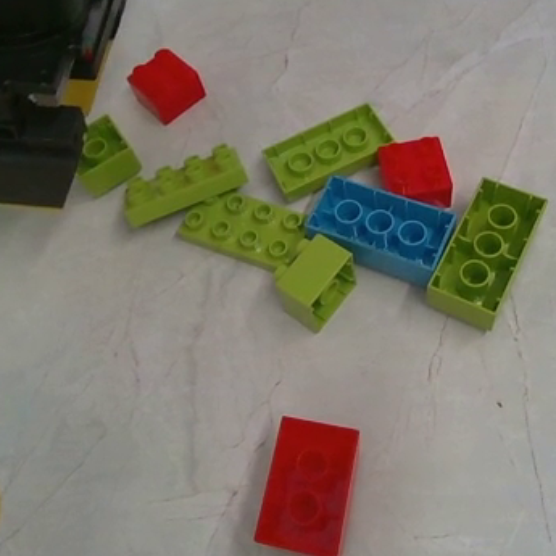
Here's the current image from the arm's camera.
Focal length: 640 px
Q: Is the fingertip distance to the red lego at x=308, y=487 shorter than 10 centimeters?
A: No.
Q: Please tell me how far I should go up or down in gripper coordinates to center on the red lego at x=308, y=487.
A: 11.7 centimeters down.
